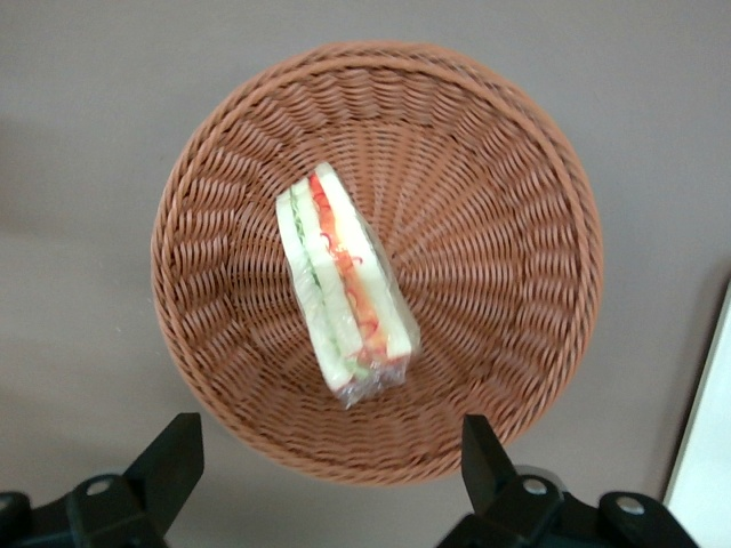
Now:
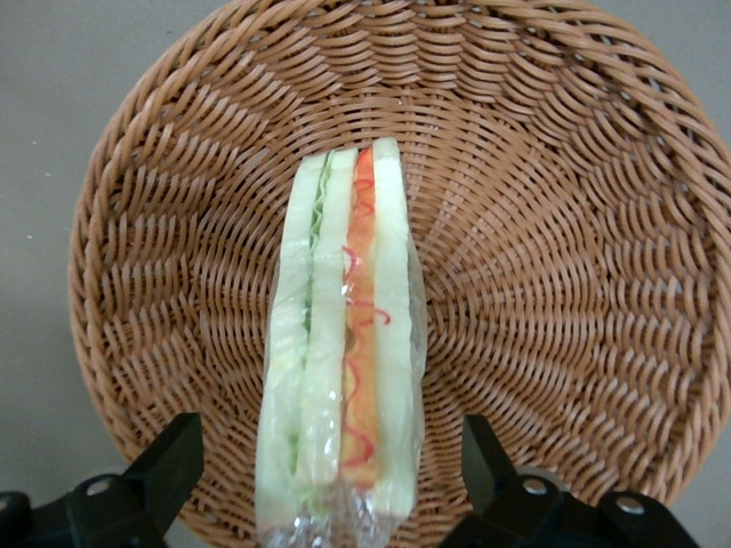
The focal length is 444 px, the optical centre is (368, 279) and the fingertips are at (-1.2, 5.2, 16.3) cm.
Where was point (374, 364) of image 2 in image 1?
[361, 285]
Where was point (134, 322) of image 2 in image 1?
[212, 348]
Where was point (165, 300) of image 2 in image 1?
[225, 328]
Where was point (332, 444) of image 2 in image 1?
[354, 332]
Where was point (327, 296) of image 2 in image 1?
[321, 263]
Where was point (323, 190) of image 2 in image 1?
[296, 209]
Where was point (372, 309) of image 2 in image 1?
[350, 259]
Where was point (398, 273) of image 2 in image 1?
[358, 234]
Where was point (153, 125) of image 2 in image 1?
[180, 214]
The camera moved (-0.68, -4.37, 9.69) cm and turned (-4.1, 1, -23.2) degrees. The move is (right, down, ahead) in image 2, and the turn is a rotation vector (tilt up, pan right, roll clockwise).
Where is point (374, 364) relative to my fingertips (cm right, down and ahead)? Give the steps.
Same point in image 1: (361, 285)
Lens distortion: small
Without the rotation = (361, 285) rotated by (4.1, -1, 23.2) degrees = (358, 249)
Parallax in y = 249 - 364 = -115 px
Pixels from centre = 249 - 279 = -30 px
Depth = (focal length * move down - pixels from centre * move ahead) / parallax = (444 * (-4.37) - (-30) * 9.69) / (-115) = (-1940.28 - (-290.7)) / (-115) = -1649.58 / (-115) = 14.3 cm
Right of the camera = (x - centre x) * depth / focal length = (374 - 368) * 14.3 / 444 = 0.2 cm
Down from the camera = (y - centre y) * depth / focal length = (364 - 279) * 14.3 / 444 = 2.7 cm
From the fingertips = (right, down, depth) - fingertips = (0.2, 2.7, 14.3) - (-1.2, 5.2, 16.3) = (1.4, -2.5, -2.0) cm
Would closing now pinch that exact spot? no
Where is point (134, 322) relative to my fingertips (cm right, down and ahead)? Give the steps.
Same point in image 1: (212, 348)
Lens distortion: small
Without the rotation = (212, 348) rotated by (4.1, -1, 23.2) degrees = (196, 248)
Parallax in y = 248 - 322 = -74 px
Pixels from centre = 248 - 279 = -31 px
Depth = (focal length * move down - pixels from centre * move ahead) / parallax = (444 * (-4.37) - (-31) * 9.69) / (-74) = (-1940.28 - (-300.39)) / (-74) = -1639.89 / (-74) = 22.2 cm
Right of the camera = (x - centre x) * depth / focal length = (134 - 368) * 22.2 / 444 = -11.7 cm
Down from the camera = (y - centre y) * depth / focal length = (322 - 279) * 22.2 / 444 = 2.1 cm
From the fingertips = (right, down, depth) - fingertips = (-11.7, 2.1, 22.2) - (-1.2, 5.2, 16.3) = (-10.5, -3.1, 5.9) cm
Would closing now pinch that exact spot? no
